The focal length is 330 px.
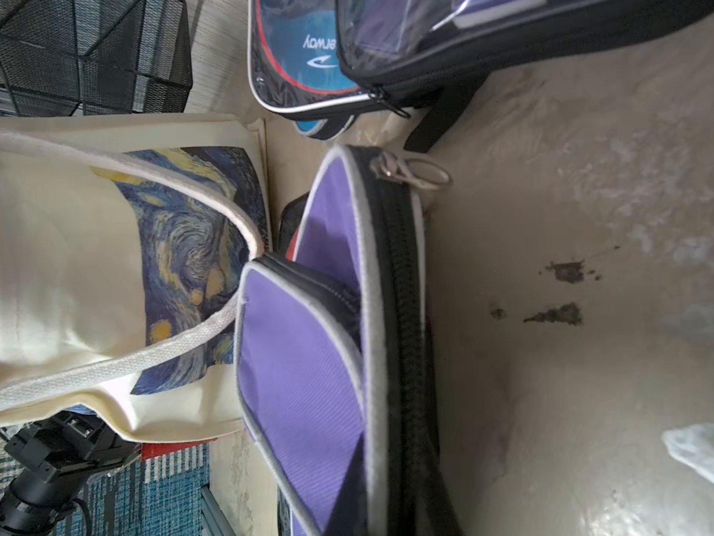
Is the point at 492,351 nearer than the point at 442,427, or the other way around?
the point at 492,351

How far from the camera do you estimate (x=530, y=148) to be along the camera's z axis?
142mm

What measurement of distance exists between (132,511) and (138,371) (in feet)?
2.058

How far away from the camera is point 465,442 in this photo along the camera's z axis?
170 millimetres

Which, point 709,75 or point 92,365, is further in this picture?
point 92,365

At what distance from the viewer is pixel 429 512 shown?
0.066m

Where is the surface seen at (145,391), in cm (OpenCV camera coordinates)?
(-17.2, 9.5, 29.6)

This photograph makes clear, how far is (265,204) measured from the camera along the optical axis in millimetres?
402

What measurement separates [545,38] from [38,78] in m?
0.827

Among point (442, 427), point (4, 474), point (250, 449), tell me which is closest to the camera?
point (442, 427)

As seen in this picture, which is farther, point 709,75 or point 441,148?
point 441,148

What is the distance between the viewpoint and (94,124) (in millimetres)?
322

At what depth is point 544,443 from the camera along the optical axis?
0.135 m

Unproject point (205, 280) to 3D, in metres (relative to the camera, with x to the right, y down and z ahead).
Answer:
(-0.136, 0.010, 0.321)

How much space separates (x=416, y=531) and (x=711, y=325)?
0.106 m

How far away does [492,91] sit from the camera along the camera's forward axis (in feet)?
0.522

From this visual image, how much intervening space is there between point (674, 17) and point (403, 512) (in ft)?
0.482

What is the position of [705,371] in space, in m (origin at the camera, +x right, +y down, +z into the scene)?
(0.108, 0.030, 0.092)

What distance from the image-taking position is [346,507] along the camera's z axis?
0.069 metres

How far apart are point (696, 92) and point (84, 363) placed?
36.7cm

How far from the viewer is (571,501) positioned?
0.411 feet

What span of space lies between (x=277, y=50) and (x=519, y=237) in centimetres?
19.1

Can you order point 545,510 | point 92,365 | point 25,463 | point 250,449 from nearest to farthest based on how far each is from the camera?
1. point 545,510
2. point 92,365
3. point 25,463
4. point 250,449
